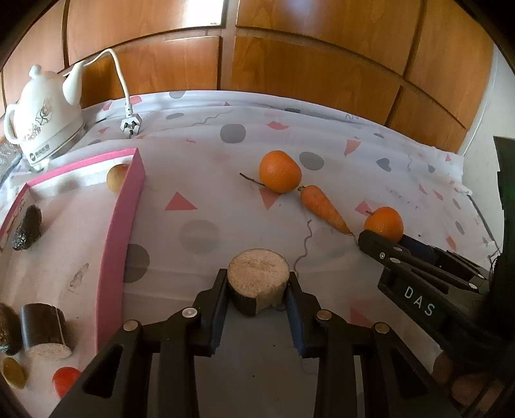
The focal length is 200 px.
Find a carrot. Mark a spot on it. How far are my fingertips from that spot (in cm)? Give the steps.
Where the fingertips would meet: pixel (255, 275), depth ≈ 13.1 cm
Carrot: pixel (313, 198), depth ≈ 16.3 cm
Ahead = object depth - fingertip depth = 16.3 - 13.1 = 3.2 cm
Right of the fingertips ≈ 5.0 cm
Down from the fingertips ≈ -5.7 cm
Straight-line distance = √(ahead² + right² + down²) = √(3.2² + 5.0² + (-5.7)²) = 8.2 cm
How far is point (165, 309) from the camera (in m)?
0.099
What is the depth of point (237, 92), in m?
0.295
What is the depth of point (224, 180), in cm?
17.7
